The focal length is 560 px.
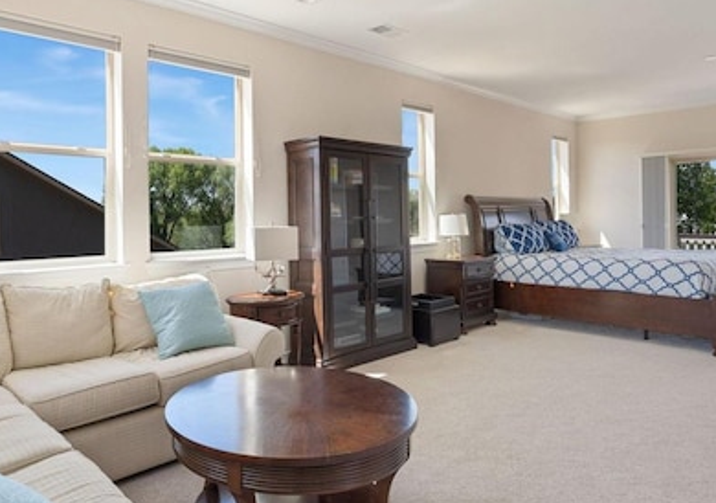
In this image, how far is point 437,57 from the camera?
5261mm

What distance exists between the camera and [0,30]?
9.26ft

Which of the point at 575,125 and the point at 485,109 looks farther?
the point at 575,125

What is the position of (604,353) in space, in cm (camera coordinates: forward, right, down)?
(491, 198, 83)

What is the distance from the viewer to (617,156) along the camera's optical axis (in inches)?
326

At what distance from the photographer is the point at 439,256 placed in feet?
19.9

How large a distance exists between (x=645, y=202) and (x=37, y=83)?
757 cm

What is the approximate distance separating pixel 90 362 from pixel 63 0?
82.4 inches

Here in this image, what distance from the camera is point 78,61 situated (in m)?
3.17

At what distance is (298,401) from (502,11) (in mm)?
3307

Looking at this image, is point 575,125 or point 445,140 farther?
point 575,125

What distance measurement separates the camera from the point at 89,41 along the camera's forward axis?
3.13m

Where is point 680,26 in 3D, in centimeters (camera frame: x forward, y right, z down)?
(466, 242, -172)

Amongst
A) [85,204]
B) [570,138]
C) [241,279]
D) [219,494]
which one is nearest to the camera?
[219,494]

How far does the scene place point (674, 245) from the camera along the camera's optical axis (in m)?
8.09

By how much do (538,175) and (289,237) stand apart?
4.88 metres

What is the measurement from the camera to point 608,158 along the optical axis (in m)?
8.35

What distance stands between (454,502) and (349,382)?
61 centimetres

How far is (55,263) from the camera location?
308cm

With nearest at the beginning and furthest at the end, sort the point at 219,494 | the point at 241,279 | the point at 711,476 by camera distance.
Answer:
1. the point at 219,494
2. the point at 711,476
3. the point at 241,279

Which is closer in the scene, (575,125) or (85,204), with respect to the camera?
(85,204)

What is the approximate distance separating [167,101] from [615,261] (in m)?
4.27

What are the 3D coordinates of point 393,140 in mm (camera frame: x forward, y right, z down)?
(5365, 308, -1051)
